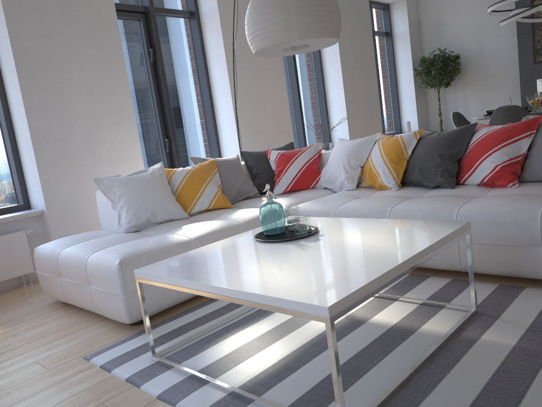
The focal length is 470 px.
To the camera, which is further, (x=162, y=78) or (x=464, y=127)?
(x=162, y=78)

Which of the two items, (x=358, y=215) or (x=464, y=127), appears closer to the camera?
(x=358, y=215)

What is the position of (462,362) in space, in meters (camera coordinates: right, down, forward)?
(0.72, 0.60, 1.77)

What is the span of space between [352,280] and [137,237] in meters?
1.89

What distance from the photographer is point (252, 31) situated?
110 inches

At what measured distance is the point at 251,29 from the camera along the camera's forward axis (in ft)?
9.16

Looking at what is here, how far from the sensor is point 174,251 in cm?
272

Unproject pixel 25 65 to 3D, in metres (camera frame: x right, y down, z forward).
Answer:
(-2.02, -1.13, 3.85)

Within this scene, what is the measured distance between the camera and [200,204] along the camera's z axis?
3.58 m

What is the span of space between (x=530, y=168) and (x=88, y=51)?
3.70m

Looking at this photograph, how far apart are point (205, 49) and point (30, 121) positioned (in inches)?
94.8

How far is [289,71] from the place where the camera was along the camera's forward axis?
6.87 meters

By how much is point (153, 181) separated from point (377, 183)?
5.46ft

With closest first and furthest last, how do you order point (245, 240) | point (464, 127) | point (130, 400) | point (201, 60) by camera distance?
point (130, 400) → point (245, 240) → point (464, 127) → point (201, 60)

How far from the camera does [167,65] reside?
5390mm

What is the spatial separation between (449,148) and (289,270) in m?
1.93

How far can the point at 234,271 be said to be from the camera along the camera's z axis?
1871 mm

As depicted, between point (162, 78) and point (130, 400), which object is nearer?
point (130, 400)

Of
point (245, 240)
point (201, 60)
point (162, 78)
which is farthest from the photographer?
point (201, 60)

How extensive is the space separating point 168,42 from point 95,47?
1265mm

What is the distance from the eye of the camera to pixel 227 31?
5.43 metres

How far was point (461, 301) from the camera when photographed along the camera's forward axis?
2331 mm

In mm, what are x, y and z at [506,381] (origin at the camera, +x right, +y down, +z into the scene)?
(810, 612, 1617)
